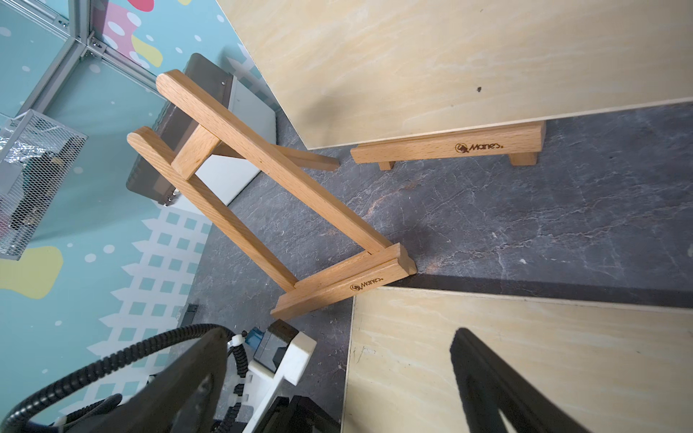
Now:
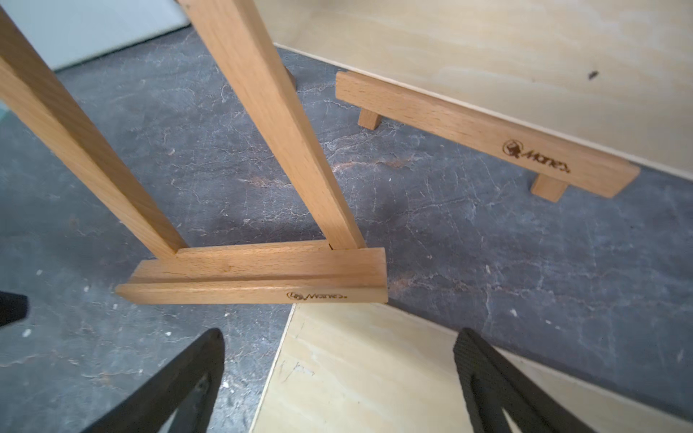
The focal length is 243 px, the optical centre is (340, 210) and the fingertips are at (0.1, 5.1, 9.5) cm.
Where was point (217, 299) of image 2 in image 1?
[317, 303]
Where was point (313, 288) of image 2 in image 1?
[362, 278]
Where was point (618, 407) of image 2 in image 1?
[624, 314]
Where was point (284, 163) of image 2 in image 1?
[323, 215]
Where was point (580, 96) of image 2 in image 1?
[483, 101]
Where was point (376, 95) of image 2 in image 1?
[374, 153]
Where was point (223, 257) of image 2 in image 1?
[316, 280]
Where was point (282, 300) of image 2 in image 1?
[349, 293]
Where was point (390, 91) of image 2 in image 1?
[379, 147]
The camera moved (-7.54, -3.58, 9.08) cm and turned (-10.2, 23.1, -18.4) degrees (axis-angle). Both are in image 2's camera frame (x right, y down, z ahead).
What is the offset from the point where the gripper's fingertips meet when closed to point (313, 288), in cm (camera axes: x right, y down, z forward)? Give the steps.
In image 1: (362, 278)
Lens distortion: small
Without the rotation = (362, 278) rotated by (10.2, -23.1, 18.4) degrees = (247, 223)
Disparity in x = 247 − 313 = -66 px
Pixels from centre = 247 − 340 = -93 px
Depth = (focal length × move right − pixels from centre × move ahead) ÷ disparity = (243 × (-7.54) − (-93) × 9.08) ÷ (-66) = (-1832.22 − (-844.44)) ÷ (-66) = -987.78 ÷ (-66) = 15.0 cm
Right of the camera ≈ -1.7 cm
Down from the camera ≈ 4.5 cm
Offset = (right, down, depth) − fingertips = (-1.7, 4.5, 15.0) − (0.1, 5.1, 9.5) = (-1.8, -0.6, 5.5) cm
Between the fingers? no
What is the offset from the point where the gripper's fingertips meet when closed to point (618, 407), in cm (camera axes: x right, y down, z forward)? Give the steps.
In image 1: (624, 314)
Lens distortion: small
Without the rotation = (624, 314) rotated by (10.2, -23.1, 18.4) degrees = (428, 292)
Disparity in x = 428 − 618 = -190 px
Pixels from centre = 428 − 340 = 88 px
Depth = (focal length × move right − pixels from centre × move ahead) ÷ disparity = (243 × (-7.54) − 88 × 9.08) ÷ (-190) = (-1832.22 − 799.04) ÷ (-190) = -2631.26 ÷ (-190) = 13.8 cm
Right of the camera ≈ 15.9 cm
Down from the camera ≈ 10.5 cm
Offset = (right, down, depth) − fingertips = (15.9, 10.5, 13.8) − (0.1, 5.1, 9.5) = (15.8, 5.4, 4.3) cm
Between the fingers? no
